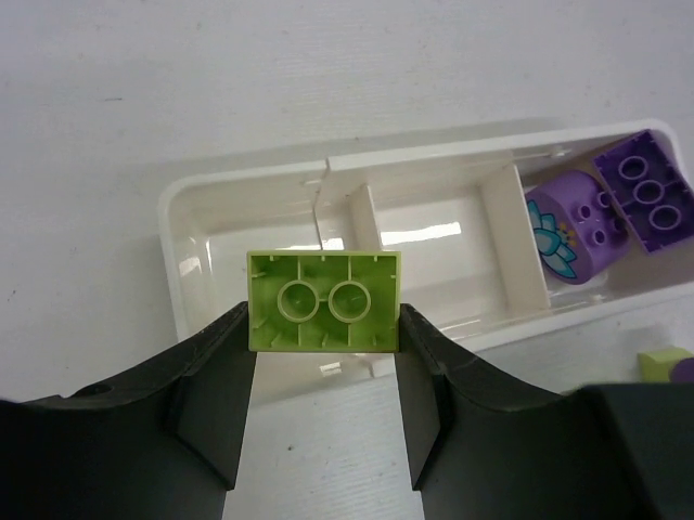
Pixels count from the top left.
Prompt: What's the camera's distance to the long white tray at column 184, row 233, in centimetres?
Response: 19.4 centimetres.

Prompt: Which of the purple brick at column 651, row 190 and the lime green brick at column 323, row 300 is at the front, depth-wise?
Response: The lime green brick.

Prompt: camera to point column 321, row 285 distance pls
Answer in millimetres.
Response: 139 millimetres.

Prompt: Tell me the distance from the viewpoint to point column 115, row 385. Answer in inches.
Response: 3.0 inches.

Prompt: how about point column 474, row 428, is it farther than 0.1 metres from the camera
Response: No.

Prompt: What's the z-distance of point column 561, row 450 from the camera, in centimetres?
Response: 4.4 centimetres.

